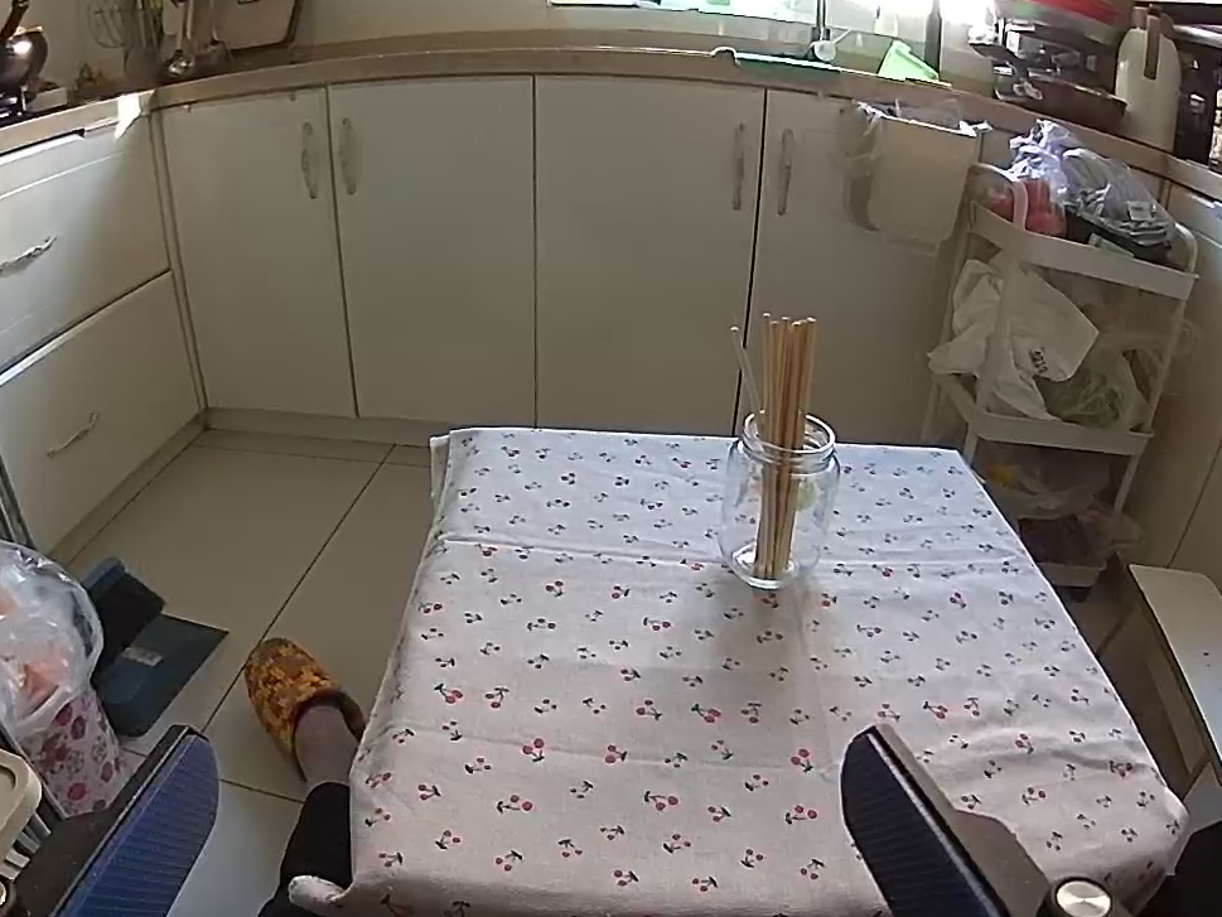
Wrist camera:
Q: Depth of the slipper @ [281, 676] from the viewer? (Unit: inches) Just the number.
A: 38.1
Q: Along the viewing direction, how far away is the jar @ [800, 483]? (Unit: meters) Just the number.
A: 0.534
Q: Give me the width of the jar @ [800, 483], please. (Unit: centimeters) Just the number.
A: 8.4
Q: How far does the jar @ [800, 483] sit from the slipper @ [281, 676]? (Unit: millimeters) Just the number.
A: 713
